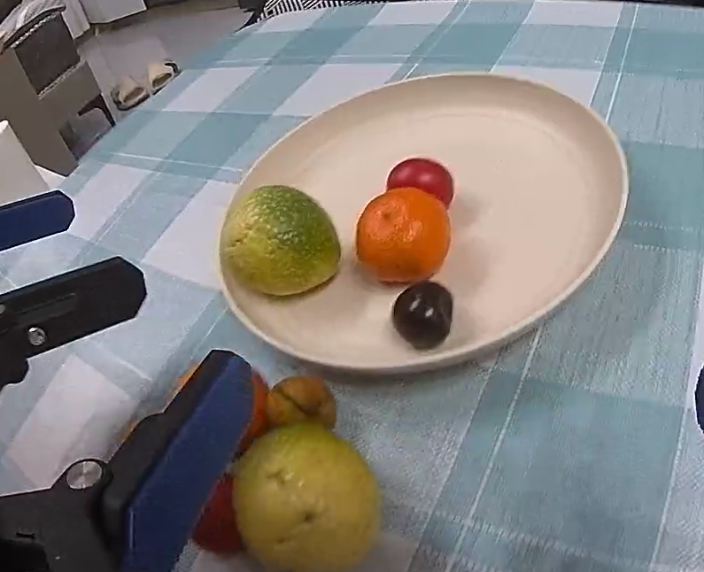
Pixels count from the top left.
In this picture, how far from the camera is point (134, 163) (centimeters)? Reply in plain English.
Answer: The estimated depth of point (134, 163) from the camera is 44.6 cm.
In this picture, how far from the camera is point (667, 566) (centimeters)? Reply in plain English.
Answer: The estimated depth of point (667, 566) from the camera is 14.1 cm.
In this picture, how far from the camera is point (178, 483) (centimeters)? Reply in plain English.
Answer: The estimated depth of point (178, 483) from the camera is 8.5 cm.
In this picture, how far from the camera is point (443, 356) (centimeters)? Reply in plain English.
Answer: The estimated depth of point (443, 356) from the camera is 19.4 cm.
In this picture, how far from the camera is point (528, 528) (centimeters)? Reply in plain English.
Answer: The estimated depth of point (528, 528) from the camera is 16.9 cm.
In this picture, how far from the camera is point (322, 40) (centimeters)? Reply in plain English.
Answer: The estimated depth of point (322, 40) from the camera is 49.6 cm.
Where along the depth axis is point (621, 433), counting from the camera (centimeters)? Reply in plain English.
Answer: The depth of point (621, 433) is 17.7 cm.
